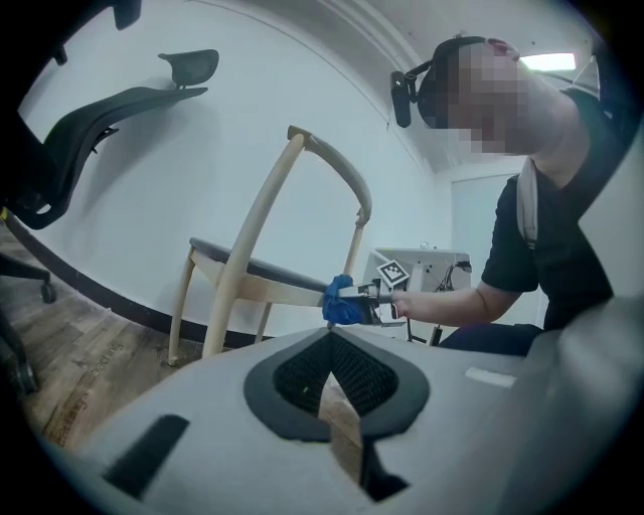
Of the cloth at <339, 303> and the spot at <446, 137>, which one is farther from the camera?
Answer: the spot at <446, 137>
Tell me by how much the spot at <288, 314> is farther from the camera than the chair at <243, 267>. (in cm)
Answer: 53.8 cm
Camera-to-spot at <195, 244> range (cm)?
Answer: 31.4 cm
